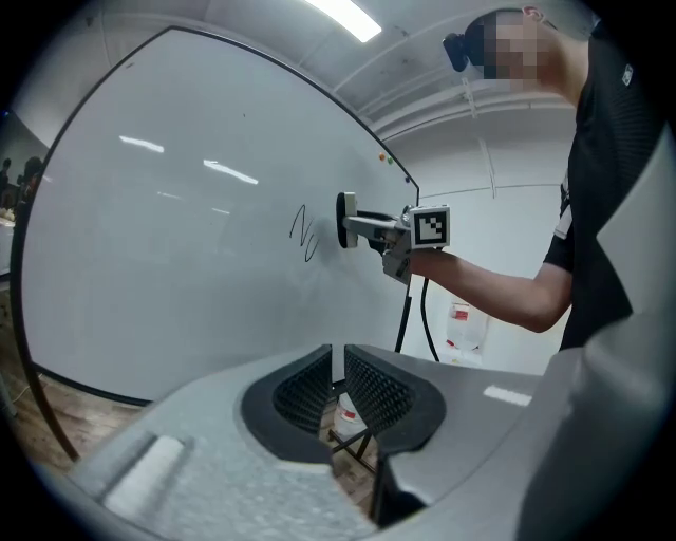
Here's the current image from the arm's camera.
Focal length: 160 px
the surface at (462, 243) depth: 44 in
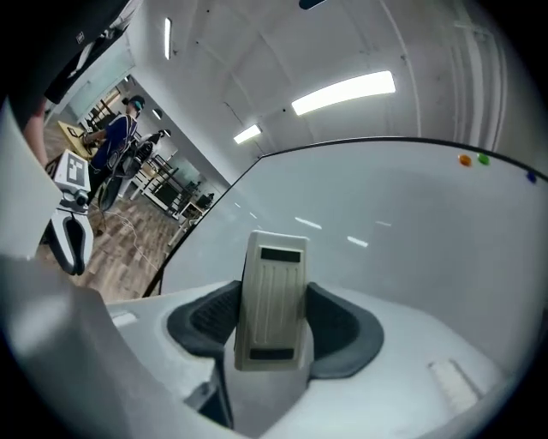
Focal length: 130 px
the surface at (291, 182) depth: 15 in
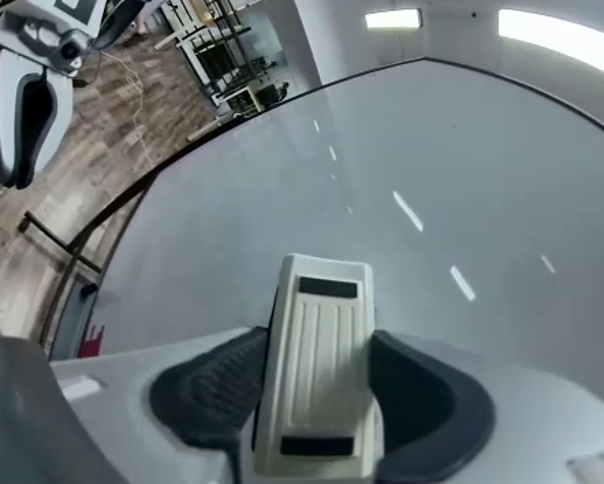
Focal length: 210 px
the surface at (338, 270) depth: 4 in
